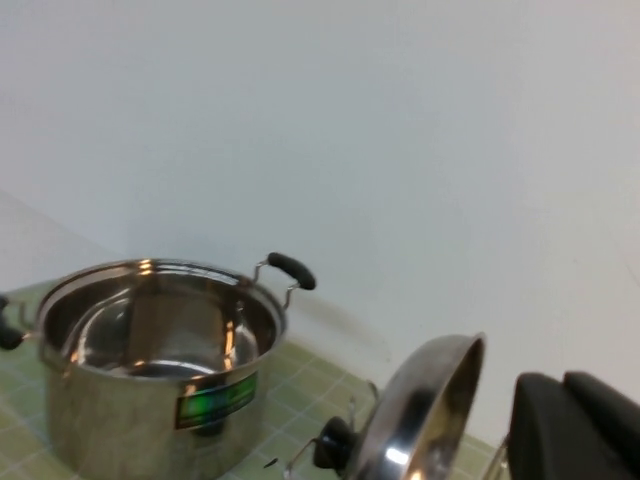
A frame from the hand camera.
Could you work out the distance between pixel (x=548, y=129) and the lid at (x=420, y=410)? (Unit: cm) Answer in a sentence. Answer: It comes to 29.2 centimeters.
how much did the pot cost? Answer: can't tell from the photo
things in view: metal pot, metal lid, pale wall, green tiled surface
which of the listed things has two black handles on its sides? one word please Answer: pot
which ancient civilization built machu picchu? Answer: the inca built machu picchu in the 15th century.
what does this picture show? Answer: a shiny metal pot with black handles sits on a green tiled surface by a plain pale wall, with a tilted metal lid and dark gripper fingers in the foreground.
please estimate depth for the lid at (x=420, y=410)
(Unit: cm) Tell me briefly. Answer: Maybe 36.6 centimeters.
Work out whether pixel (x=517, y=254) or pixel (x=16, y=135) is the more distant one. Answer in a sentence. Answer: Pixel (x=16, y=135) is further away.
